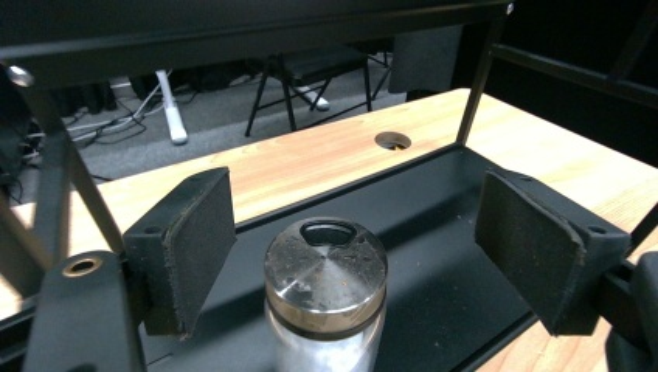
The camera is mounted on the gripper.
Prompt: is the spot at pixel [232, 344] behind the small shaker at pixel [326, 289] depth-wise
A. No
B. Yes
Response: B.

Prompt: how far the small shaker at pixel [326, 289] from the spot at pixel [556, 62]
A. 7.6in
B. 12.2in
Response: B.

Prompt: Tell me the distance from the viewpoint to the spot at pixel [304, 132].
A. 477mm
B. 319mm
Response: A.

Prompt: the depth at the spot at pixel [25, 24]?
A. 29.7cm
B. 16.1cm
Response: B.

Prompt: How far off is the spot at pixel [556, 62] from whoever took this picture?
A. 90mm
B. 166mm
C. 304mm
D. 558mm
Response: C.

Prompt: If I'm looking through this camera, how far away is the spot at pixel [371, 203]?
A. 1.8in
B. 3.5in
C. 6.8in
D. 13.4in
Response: D.

